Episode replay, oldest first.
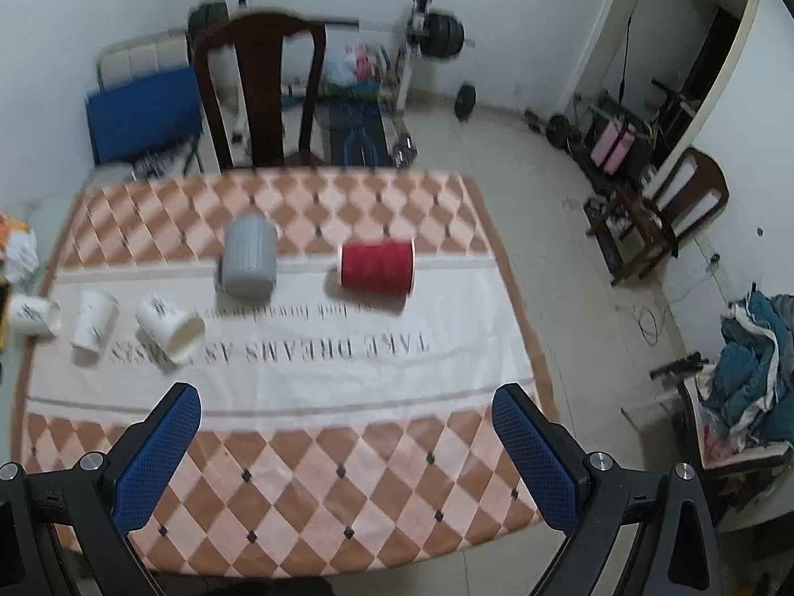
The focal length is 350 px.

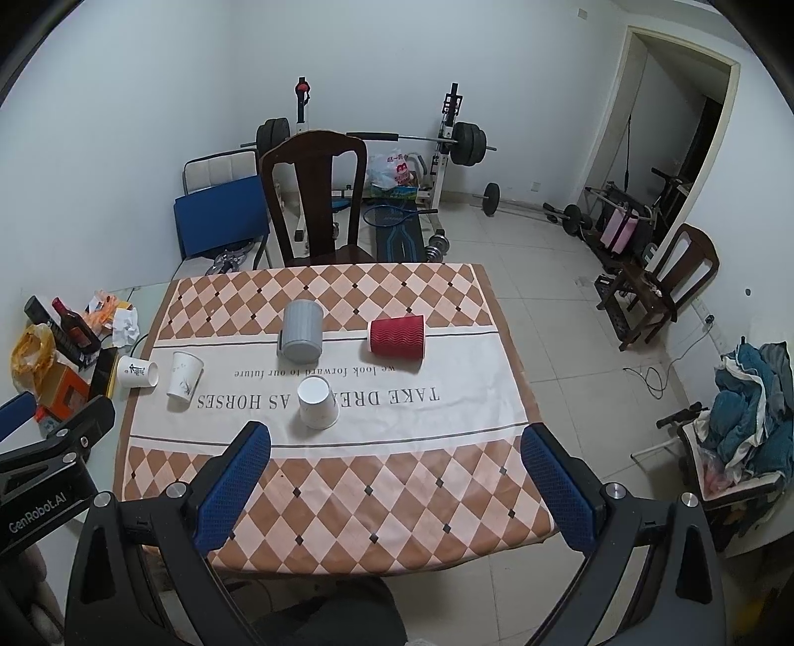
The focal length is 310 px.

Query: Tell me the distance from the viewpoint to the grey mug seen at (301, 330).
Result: 53.0 centimetres
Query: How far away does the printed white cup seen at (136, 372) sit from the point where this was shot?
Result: 45.8 centimetres
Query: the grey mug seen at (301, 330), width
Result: 8.1 centimetres
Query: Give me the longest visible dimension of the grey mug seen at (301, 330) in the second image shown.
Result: 12.5 centimetres
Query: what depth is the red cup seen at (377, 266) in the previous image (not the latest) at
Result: 47.8 centimetres
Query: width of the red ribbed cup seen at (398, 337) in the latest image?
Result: 10.5 centimetres
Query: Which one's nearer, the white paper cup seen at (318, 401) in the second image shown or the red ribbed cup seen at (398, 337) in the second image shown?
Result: the white paper cup
